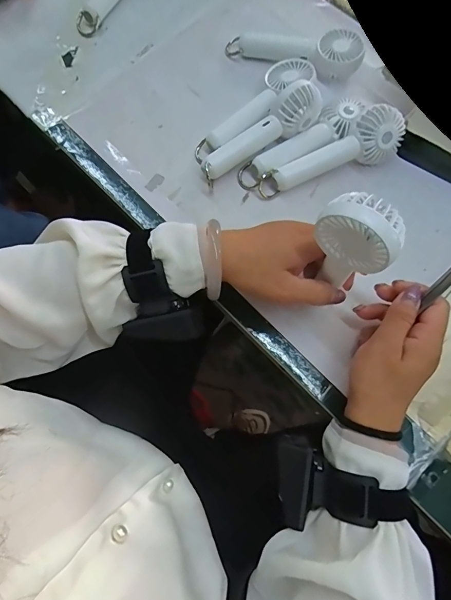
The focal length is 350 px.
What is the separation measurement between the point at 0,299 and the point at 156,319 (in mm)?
122

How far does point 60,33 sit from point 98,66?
0.07m

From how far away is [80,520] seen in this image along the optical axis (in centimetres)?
20.6

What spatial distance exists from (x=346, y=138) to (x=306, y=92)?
0.06 m

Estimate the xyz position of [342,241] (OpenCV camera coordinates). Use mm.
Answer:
(84, -42, 253)

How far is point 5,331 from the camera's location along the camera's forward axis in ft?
0.94

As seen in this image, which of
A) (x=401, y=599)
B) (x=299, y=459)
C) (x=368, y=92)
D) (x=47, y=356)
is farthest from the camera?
(x=368, y=92)

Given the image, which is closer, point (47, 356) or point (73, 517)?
point (73, 517)

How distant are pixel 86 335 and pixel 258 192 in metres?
0.24

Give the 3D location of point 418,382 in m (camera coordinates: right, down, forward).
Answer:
(0.155, 0.066, 0.284)

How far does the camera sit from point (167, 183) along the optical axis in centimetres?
39.9

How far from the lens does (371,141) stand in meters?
0.37

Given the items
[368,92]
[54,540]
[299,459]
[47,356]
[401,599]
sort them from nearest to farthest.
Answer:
[54,540] → [401,599] → [299,459] → [47,356] → [368,92]

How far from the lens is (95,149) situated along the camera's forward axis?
411 mm

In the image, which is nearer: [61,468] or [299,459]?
[61,468]

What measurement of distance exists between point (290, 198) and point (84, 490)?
13.07 inches

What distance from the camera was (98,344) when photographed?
362mm

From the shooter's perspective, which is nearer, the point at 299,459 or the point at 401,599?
the point at 401,599

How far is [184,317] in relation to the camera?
0.31 meters

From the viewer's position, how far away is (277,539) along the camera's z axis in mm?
305

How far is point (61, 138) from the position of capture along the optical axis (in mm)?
413

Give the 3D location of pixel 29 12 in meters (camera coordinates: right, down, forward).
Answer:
(-0.259, -0.382, 0.468)

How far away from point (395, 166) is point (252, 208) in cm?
17.2
